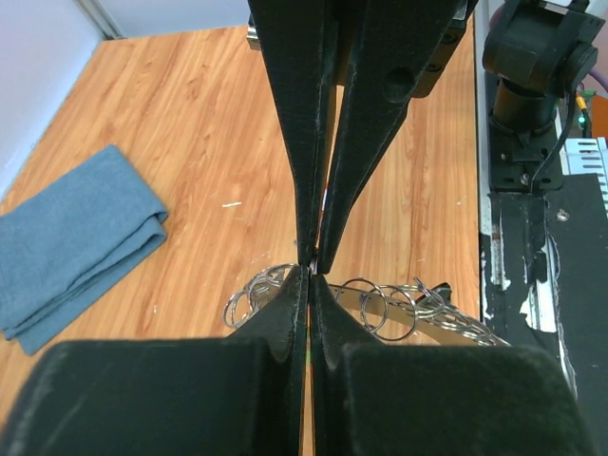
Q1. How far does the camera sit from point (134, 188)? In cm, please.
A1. Looks like 50.4 centimeters.

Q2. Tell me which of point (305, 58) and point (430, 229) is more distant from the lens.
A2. Point (430, 229), I'd say.

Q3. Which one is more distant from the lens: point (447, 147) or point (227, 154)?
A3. Point (227, 154), I'd say.

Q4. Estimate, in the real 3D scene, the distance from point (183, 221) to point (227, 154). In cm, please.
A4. The distance is about 11.4 centimeters.

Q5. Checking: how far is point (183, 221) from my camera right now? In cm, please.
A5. Approximately 48.3 centimeters.

